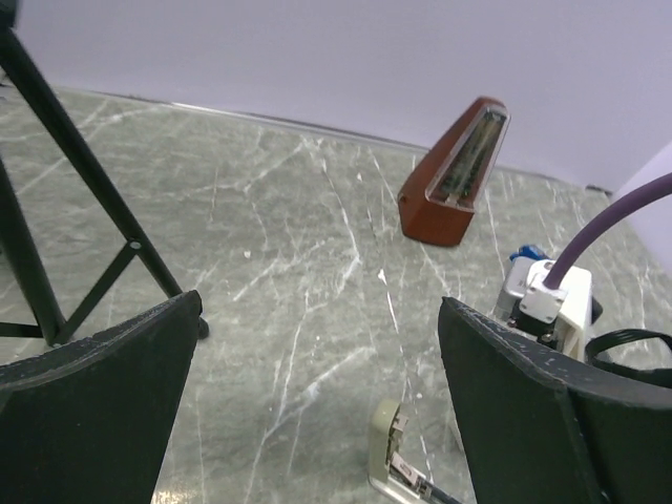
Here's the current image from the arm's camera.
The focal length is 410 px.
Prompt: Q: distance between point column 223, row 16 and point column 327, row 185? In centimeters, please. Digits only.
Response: 28.1

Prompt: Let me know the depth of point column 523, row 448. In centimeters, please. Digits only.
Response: 8.0

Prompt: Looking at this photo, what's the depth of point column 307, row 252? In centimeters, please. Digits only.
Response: 53.2

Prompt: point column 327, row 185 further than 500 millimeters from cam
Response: yes

